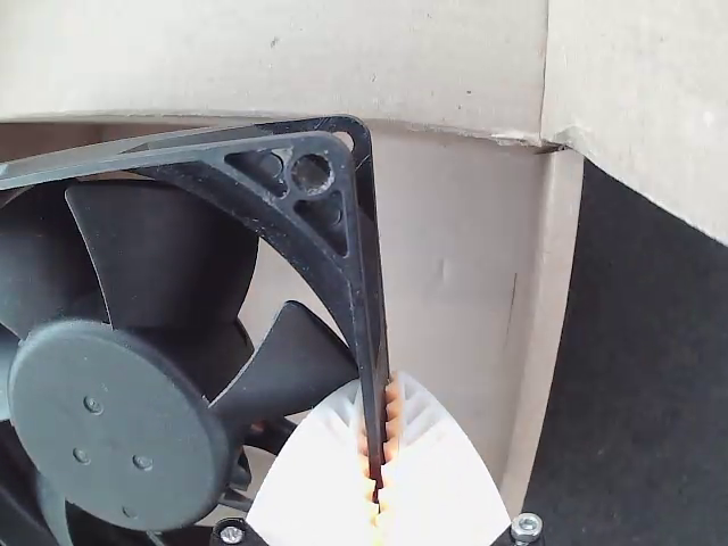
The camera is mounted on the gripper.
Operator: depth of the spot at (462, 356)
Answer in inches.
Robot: 8.2 in
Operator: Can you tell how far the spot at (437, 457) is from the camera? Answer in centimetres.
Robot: 12.0 cm
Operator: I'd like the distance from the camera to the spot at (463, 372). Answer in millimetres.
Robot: 210 mm
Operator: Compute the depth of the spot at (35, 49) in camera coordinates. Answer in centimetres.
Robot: 23.0 cm
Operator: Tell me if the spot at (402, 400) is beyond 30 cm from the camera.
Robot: no
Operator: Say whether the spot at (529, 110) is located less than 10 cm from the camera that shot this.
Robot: no
